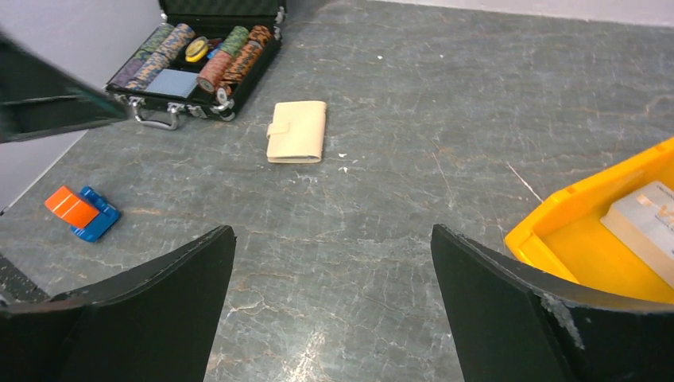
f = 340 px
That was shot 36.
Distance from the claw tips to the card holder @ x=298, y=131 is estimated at 0.361 m.
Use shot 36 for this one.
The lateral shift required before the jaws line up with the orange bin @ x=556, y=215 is 0.208 m to the right.
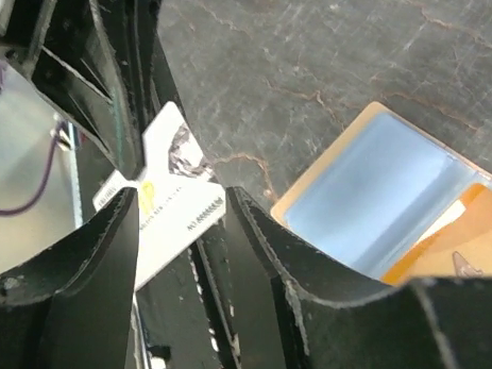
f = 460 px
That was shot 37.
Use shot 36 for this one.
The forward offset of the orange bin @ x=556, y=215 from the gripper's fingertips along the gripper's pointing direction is 0.103 m.
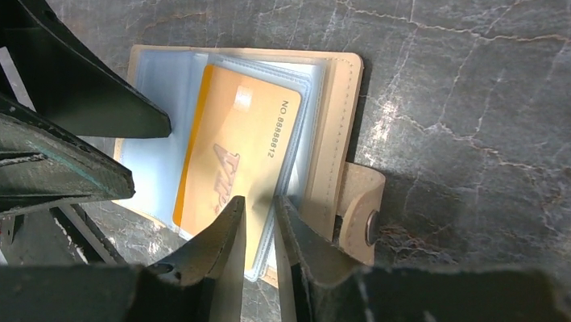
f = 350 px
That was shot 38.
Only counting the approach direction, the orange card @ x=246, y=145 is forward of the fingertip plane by 0.024 m.
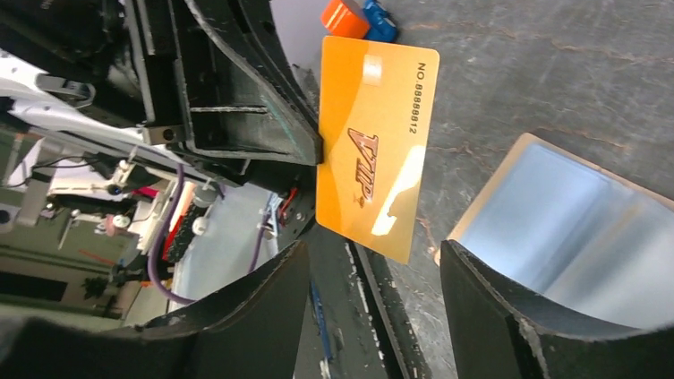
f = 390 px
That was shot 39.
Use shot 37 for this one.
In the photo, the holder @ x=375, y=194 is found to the right of the gripper.
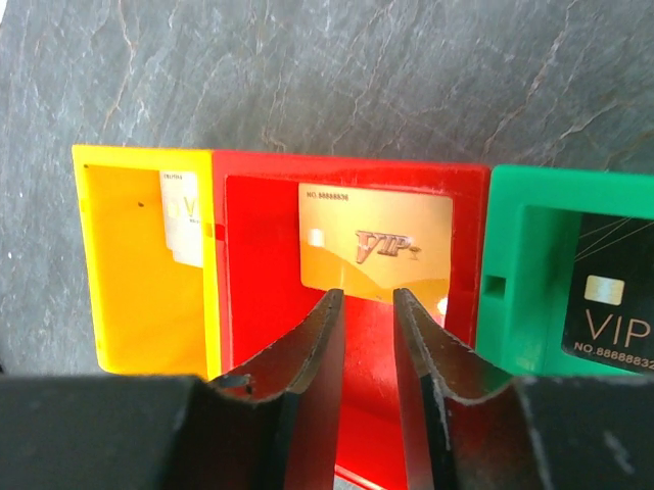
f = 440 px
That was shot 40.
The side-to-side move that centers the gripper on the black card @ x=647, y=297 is 0.089 m to the right.
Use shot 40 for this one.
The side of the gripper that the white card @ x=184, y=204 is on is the left.
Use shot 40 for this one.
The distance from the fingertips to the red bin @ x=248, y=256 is 0.077 m.
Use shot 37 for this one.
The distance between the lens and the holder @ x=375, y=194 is 0.272 m.
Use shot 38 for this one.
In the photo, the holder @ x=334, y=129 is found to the right of the gripper.
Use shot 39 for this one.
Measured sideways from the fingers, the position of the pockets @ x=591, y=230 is 0.107 m to the right.
